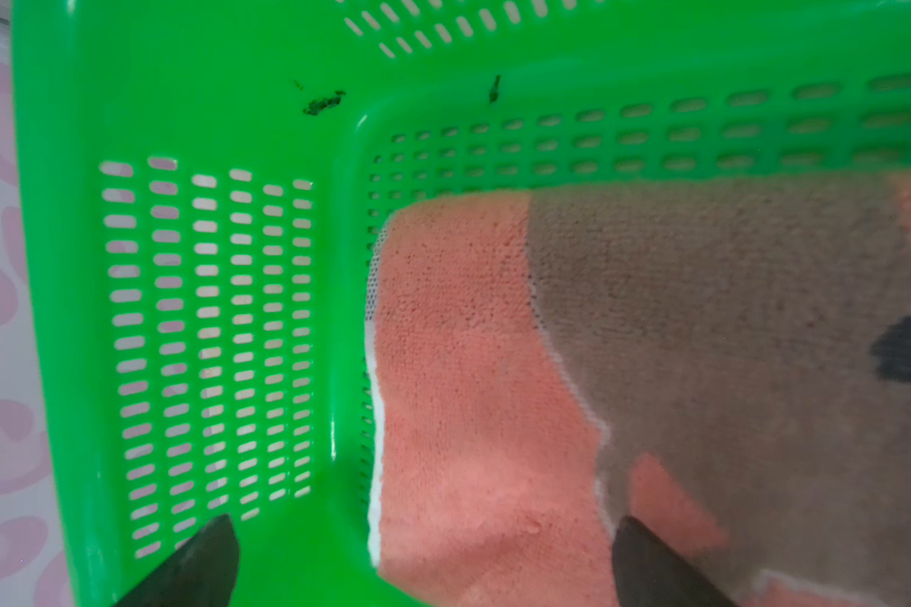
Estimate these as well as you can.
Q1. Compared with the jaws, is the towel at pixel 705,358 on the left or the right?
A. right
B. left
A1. A

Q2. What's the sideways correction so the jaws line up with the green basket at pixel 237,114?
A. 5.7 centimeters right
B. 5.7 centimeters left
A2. B

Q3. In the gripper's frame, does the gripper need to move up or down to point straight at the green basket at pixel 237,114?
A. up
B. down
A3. A

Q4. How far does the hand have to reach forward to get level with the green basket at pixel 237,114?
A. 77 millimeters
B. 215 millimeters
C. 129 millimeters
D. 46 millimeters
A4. A

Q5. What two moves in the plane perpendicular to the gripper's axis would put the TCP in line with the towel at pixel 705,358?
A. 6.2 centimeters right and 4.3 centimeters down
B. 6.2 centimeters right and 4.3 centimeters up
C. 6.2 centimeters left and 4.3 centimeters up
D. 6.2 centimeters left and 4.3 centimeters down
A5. B

